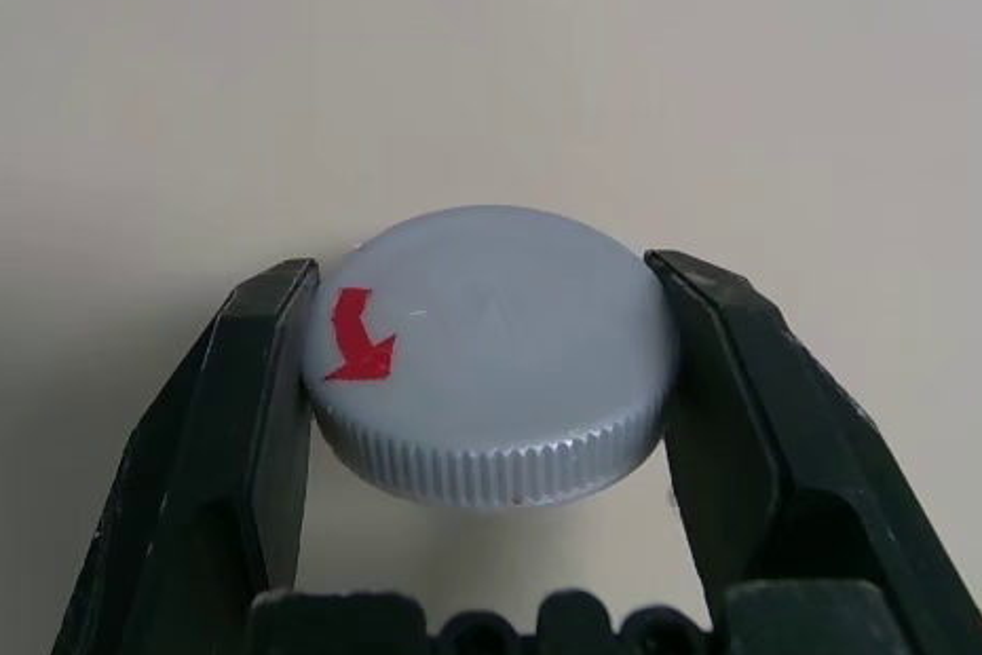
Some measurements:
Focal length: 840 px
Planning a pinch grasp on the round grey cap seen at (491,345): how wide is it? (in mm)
Best guess: 47 mm.
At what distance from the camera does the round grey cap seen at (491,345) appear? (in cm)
Its depth is about 10.3 cm.
